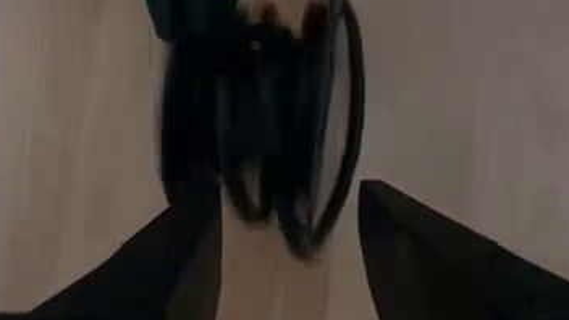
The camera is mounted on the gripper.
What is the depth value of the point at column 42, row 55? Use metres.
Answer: 0.174 m
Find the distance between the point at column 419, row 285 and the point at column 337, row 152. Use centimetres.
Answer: 9.3 cm
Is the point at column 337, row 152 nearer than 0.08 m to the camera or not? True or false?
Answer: False
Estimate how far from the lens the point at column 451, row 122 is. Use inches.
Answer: 6.8 in
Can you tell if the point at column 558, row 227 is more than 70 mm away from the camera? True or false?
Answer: True
